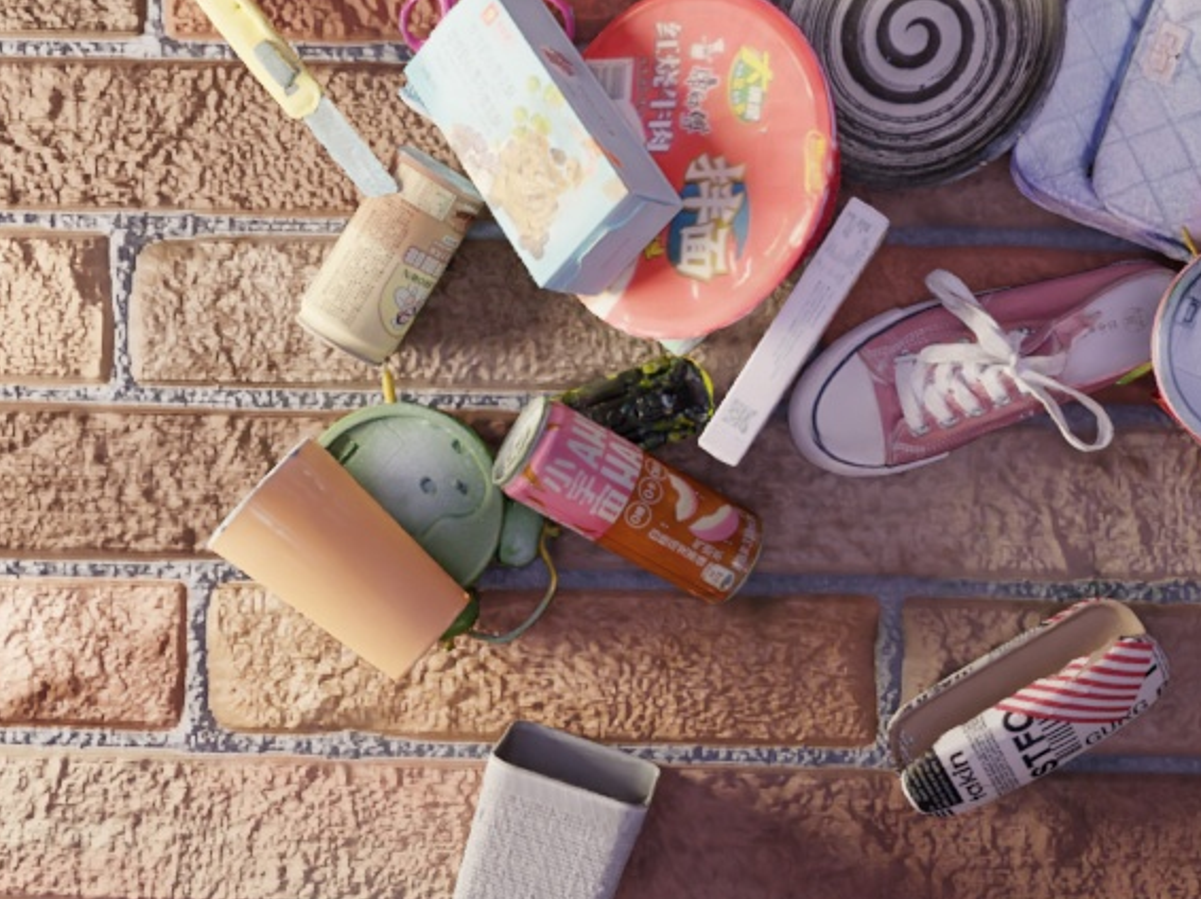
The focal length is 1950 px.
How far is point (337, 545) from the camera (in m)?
0.990
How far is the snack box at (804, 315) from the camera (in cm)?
107.3
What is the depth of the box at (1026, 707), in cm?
109.5
